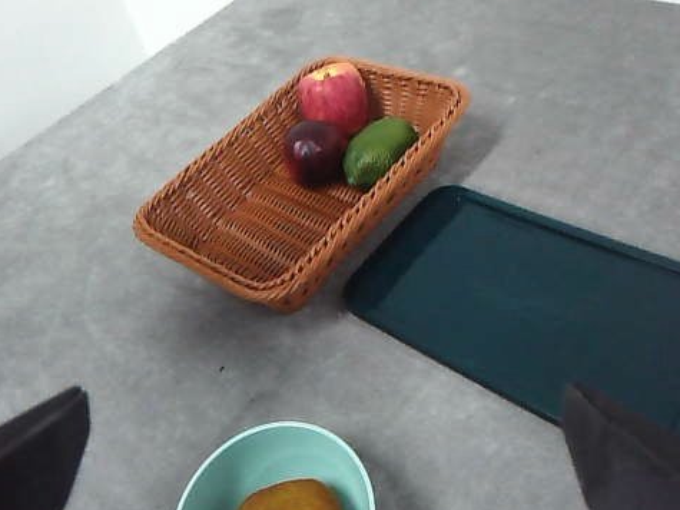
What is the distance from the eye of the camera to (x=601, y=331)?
46.4 centimetres

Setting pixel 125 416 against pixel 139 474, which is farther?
pixel 125 416

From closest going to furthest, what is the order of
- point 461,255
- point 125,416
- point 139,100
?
point 125,416
point 461,255
point 139,100

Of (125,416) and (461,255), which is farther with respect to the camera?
(461,255)

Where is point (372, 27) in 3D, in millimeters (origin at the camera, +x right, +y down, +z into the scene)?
(42, -290, 824)

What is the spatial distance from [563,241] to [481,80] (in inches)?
9.82

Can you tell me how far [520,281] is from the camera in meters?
0.507

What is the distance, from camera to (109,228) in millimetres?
662

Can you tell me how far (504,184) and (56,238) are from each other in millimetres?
454

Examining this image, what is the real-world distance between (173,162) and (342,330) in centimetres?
31.9

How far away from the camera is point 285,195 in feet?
2.047

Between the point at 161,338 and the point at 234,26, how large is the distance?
0.532 meters

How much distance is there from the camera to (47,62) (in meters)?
1.431

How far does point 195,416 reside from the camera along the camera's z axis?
0.489 m

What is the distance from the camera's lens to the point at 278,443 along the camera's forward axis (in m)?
0.413

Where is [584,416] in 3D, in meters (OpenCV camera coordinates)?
(0.042, 0.028, 0.113)

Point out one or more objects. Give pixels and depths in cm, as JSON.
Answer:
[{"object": "green fruit", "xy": [377, 149], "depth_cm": 56.3}, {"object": "flat dark green tray", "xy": [543, 302], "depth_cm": 48.9}, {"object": "dark red fruit", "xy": [314, 152], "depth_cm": 57.9}, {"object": "red apple", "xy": [334, 95], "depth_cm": 61.3}]

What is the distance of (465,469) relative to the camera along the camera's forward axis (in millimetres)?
421
